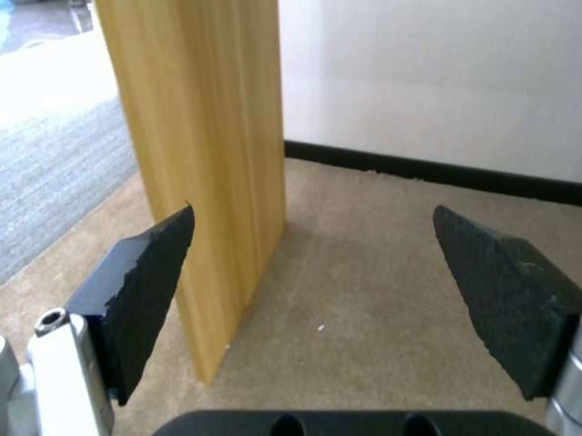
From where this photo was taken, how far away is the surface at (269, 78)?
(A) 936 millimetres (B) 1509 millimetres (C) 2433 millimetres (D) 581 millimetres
(D) 581 millimetres

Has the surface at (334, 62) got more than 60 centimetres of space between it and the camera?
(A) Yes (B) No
(A) Yes

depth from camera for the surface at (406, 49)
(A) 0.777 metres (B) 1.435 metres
(A) 0.777 metres

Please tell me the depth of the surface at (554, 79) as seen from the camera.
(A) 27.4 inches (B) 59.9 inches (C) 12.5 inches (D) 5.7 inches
(A) 27.4 inches

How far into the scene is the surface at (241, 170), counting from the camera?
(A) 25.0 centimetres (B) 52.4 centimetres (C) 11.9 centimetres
(B) 52.4 centimetres

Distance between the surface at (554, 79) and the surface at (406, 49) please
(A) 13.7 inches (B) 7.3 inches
(A) 13.7 inches

